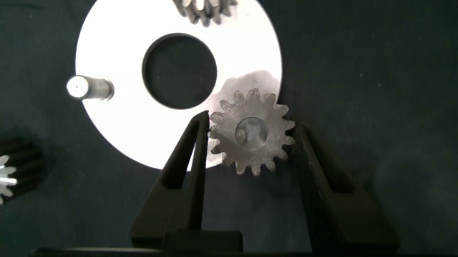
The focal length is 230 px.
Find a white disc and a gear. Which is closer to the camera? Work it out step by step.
White disc: pixel (142, 126), depth ≈ 15.7 cm
Gear: pixel (250, 128), depth ≈ 11.9 cm
Compare the depths: 11.9 < 15.7
Closer to the camera: gear
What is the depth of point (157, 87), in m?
0.160
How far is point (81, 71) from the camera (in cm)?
15.1
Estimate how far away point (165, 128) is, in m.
0.158
